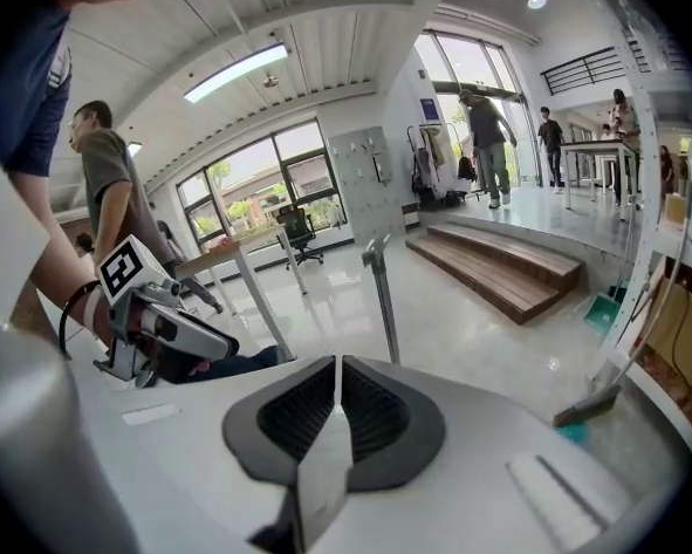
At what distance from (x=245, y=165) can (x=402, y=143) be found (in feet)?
9.615

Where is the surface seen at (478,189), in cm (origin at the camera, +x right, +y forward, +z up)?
(288.2, 307.9, 188.3)

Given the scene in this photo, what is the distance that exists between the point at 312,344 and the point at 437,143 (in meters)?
3.322

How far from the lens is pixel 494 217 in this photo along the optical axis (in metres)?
1.434

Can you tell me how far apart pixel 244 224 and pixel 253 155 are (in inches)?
54.46

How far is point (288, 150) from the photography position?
2739mm

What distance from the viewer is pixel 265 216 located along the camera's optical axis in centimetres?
317.8

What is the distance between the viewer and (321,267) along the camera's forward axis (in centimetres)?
238.9

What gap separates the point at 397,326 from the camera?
0.997 meters

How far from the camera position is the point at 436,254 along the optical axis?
1.513 meters

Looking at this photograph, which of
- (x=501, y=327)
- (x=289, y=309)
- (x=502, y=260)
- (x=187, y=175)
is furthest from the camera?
(x=187, y=175)

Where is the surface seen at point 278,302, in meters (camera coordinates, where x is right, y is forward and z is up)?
(-0.686, 1.711, -0.263)

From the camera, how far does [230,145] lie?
2.381m

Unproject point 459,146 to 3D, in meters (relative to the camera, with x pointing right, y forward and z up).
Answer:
(2.151, 2.529, 2.422)

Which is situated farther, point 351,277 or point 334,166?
point 334,166

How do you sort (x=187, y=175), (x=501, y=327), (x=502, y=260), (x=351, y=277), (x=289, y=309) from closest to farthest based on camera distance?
(x=501, y=327), (x=502, y=260), (x=289, y=309), (x=351, y=277), (x=187, y=175)

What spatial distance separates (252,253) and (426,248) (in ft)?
10.076

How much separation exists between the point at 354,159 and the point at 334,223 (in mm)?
1145

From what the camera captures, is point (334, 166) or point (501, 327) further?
point (334, 166)

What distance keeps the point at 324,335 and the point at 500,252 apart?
53.64 inches

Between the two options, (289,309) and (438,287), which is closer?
(438,287)

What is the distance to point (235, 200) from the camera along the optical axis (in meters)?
3.030

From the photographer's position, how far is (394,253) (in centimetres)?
212.2
